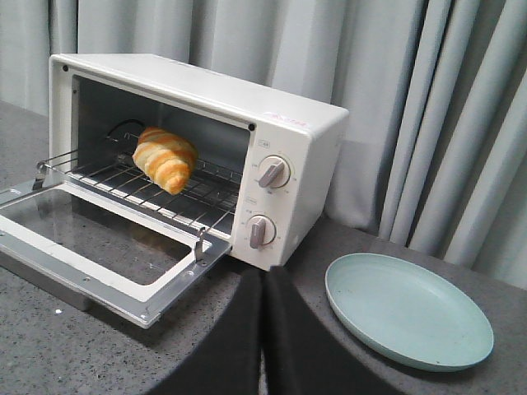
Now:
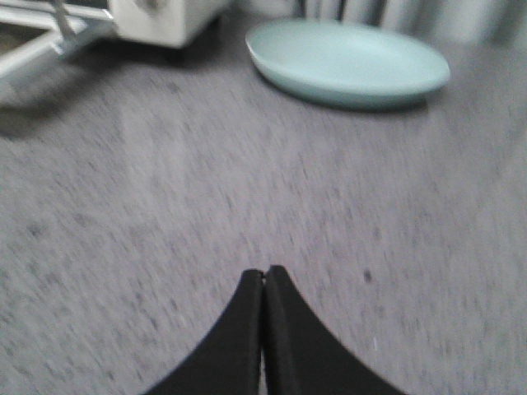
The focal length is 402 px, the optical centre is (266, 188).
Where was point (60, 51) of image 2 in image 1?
[192, 275]
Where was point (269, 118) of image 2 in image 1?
hidden
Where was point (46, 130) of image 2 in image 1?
[169, 342]
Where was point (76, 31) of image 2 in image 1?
[204, 254]
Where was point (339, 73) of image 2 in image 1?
[398, 316]
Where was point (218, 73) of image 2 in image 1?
hidden
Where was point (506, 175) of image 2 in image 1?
out of view
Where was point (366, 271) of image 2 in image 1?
out of view
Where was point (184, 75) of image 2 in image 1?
hidden
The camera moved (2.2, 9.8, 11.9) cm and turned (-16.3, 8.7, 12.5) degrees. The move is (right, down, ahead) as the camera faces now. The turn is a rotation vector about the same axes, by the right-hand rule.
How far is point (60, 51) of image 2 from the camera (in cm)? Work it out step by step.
In image 1: (192, 275)
Lens distortion: small
Without the rotation = (192, 275) rotated by (16.3, -8.7, -12.5) degrees = (138, 182)
Shift in y = 182 − 51 = 131 px
Pixels from centre = 182 − 188 = -6 px
Depth = (focal length × move down − pixels from centre × move ahead) / shift = (402 × 9.8 − (-6) × 11.9) / 131 = (3939.6 − (-71.4)) / 131 = 4011 / 131 = 30.6 cm
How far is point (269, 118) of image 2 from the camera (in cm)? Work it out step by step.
In image 1: hidden, so can't triangulate
Depth by eye ≈ 32.9 cm
